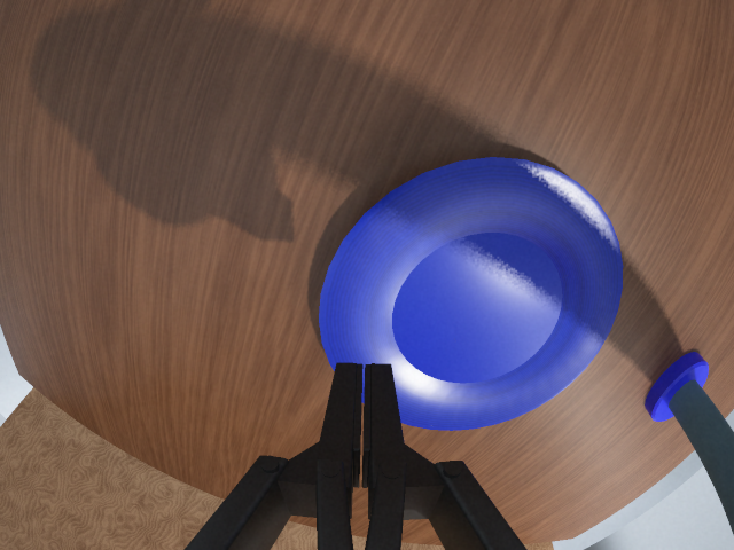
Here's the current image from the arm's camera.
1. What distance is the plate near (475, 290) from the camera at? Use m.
0.191 metres.
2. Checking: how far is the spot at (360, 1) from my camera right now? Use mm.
125 millimetres.
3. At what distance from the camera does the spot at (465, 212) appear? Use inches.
6.5 inches.
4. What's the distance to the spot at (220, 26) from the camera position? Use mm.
130 millimetres.
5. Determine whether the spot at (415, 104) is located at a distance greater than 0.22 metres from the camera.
No.
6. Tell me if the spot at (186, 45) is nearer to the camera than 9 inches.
Yes.
